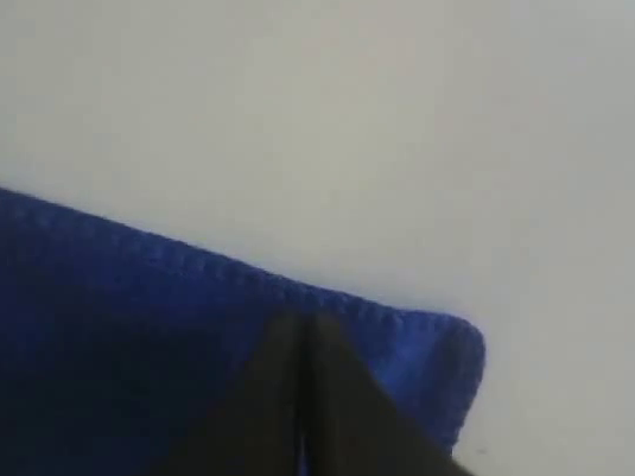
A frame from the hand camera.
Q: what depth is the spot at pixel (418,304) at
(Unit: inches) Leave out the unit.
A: 5.6
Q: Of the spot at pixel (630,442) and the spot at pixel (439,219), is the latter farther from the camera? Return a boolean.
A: False
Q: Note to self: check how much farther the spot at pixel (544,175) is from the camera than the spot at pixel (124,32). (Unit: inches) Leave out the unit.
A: 0.9
